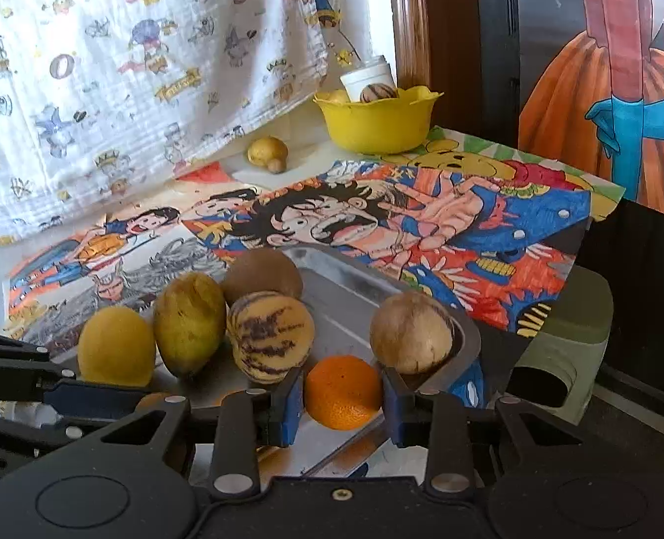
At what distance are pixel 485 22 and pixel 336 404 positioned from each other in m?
0.872

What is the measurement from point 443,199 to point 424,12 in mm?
435

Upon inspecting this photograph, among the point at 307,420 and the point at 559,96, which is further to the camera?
the point at 559,96

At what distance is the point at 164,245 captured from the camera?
0.378 m

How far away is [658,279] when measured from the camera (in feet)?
1.957

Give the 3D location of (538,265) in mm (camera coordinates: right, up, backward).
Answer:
(170, 5, -272)

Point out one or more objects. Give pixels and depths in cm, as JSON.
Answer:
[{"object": "orange", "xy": [342, 391], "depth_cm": 12.4}]

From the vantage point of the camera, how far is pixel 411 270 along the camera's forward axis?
295 mm

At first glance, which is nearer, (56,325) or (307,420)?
(307,420)

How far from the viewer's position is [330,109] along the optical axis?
21.29 inches

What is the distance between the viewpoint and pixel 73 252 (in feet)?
1.304

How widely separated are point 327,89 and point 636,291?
2.687 feet

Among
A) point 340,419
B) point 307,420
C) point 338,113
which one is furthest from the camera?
point 338,113

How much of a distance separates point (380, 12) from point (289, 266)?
2.092 feet

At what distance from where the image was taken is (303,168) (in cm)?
55.8

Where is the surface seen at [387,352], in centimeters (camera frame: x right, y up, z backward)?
(3.0, -4.5, -19.5)

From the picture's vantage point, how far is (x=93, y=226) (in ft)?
1.505

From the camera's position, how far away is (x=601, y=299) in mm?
604
